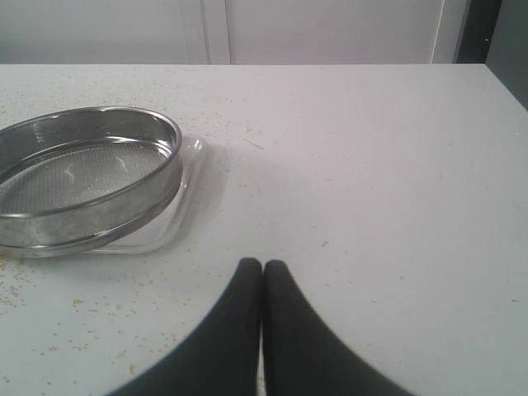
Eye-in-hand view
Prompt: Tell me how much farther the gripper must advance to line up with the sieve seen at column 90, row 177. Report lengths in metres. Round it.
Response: 0.32m

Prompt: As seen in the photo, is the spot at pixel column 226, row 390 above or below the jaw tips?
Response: Below

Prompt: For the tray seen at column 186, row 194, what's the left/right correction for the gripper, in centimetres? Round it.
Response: Left: 7cm

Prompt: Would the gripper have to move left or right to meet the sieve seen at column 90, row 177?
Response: Left

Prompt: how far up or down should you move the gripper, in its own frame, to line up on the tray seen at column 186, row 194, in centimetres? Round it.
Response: Down: 9cm

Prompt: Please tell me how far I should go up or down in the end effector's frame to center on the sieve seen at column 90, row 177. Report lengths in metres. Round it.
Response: Down: 0.08m

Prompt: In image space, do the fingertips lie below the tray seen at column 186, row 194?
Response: Yes

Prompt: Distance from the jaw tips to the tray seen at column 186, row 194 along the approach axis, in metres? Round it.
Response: 0.28m

